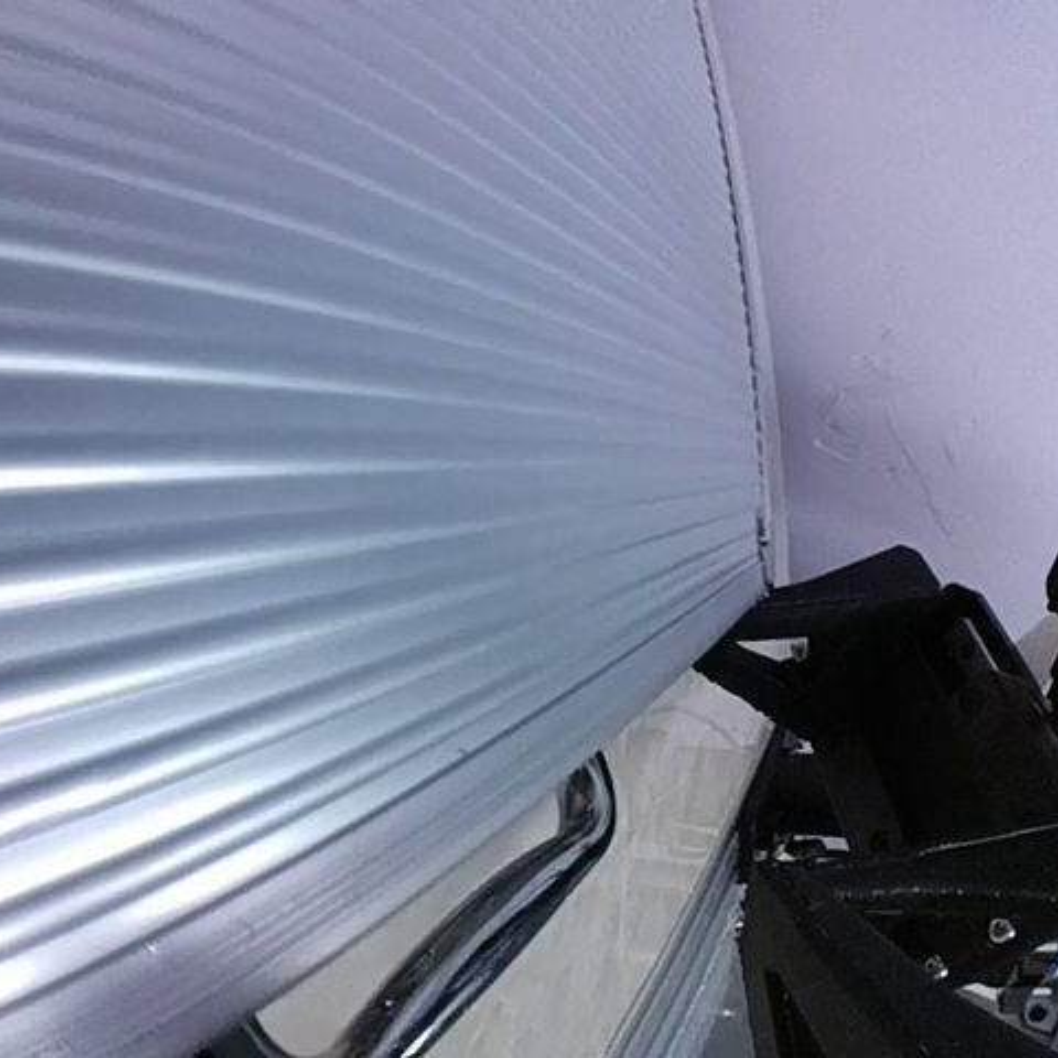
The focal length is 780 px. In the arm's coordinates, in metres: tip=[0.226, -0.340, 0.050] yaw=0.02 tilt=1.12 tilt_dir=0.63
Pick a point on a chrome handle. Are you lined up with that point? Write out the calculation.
Chrome handle: pixel (402, 1008)
Going straight down, the gripper lands at: (245, 858)
Gap right in the image ≈ 0.042 m
Gap up in the image ≈ -0.048 m
Image right, in the arm's axes = (cos(yaw), sin(yaw)) = (cos(0.02), sin(0.02)) = (1.000, 0.020)
Image up, in the arm's axes = (-sin(yaw), cos(yaw)) = (-0.020, 1.000)
Move = gap right * image right + gap up * image up = 0.042 * (1.000, 0.020) + (-0.048) * (-0.020, 1.000) = (0.043, -0.047) m
Goal = tip + move = (0.226, -0.340) + (0.043, -0.047) = (0.269, -0.387) m
Length of the move = sqrt(0.043^2 + (-0.047)^2) = 0.064 m
Lined up (within 0.02 m)? 0.064 >= 0.02, so no
